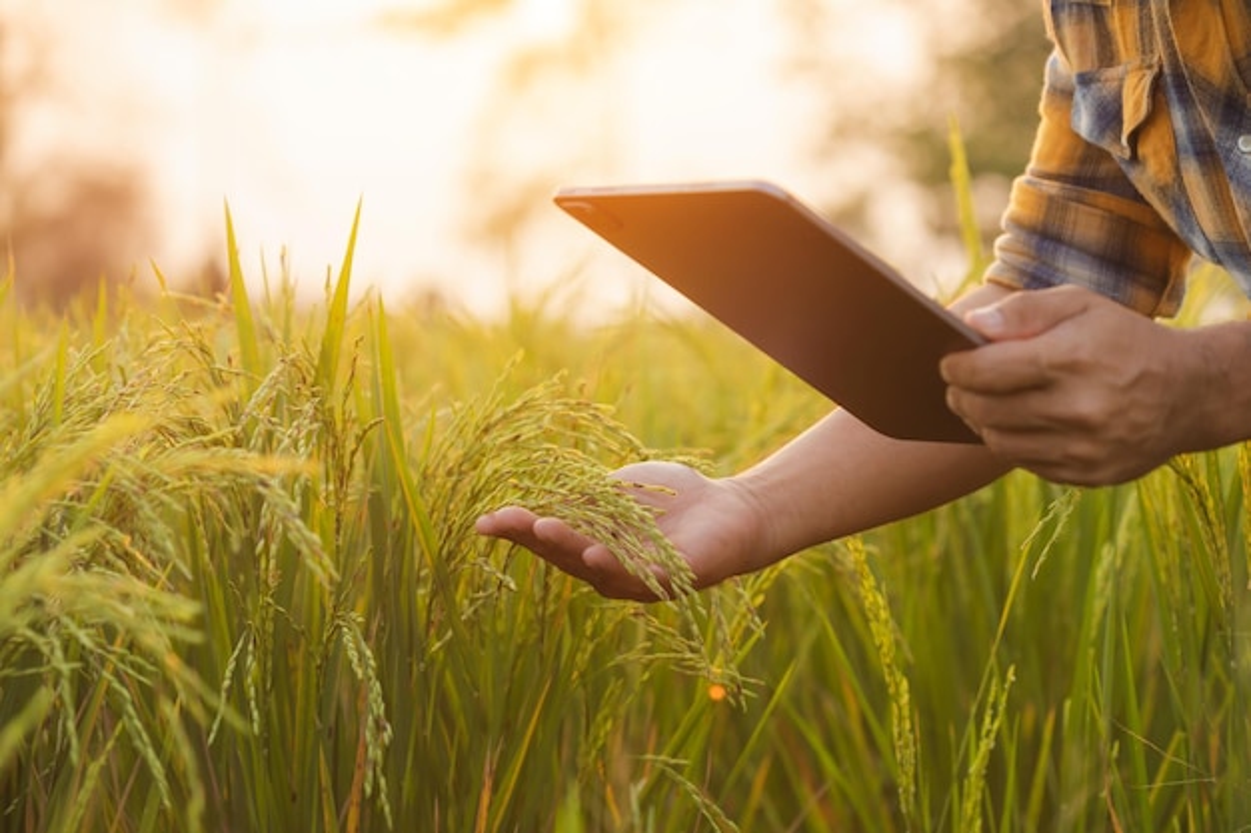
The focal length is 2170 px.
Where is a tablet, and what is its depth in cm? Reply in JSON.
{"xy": [792, 294], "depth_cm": 112.1}
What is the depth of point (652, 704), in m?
1.429
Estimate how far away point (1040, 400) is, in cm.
111.3
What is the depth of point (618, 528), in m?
1.144
